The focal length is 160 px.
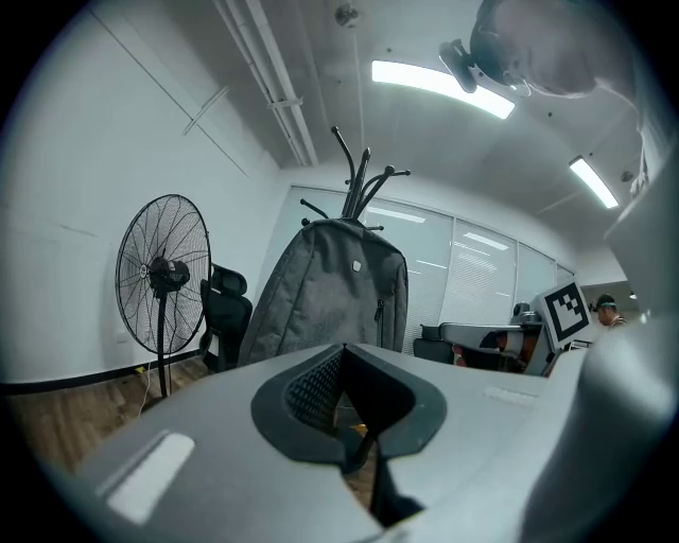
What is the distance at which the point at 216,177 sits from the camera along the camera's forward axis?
3.637ft

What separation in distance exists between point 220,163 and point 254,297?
4.952 ft

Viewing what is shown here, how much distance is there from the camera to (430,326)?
1.498 meters

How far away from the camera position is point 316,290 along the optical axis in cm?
29.1

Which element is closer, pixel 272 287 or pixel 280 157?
pixel 272 287

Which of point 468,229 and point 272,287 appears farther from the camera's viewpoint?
point 468,229

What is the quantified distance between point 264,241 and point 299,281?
6.009 ft

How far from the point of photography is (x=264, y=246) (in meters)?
1.861

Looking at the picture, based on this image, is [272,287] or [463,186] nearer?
[272,287]

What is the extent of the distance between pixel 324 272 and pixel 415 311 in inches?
60.58

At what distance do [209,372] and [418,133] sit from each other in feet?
11.799

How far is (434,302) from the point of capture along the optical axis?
5.029 ft

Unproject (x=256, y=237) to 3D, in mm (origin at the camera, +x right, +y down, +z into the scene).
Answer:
(-1015, -387, 1758)

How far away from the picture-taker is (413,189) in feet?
5.662

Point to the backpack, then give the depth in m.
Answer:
[324, 292], 0.297 m

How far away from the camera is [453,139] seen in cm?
142.5

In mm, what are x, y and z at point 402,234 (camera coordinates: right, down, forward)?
(676, -383, 1686)

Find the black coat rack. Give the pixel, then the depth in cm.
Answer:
[361, 174], 49.2 cm

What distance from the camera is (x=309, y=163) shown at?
74.84 inches
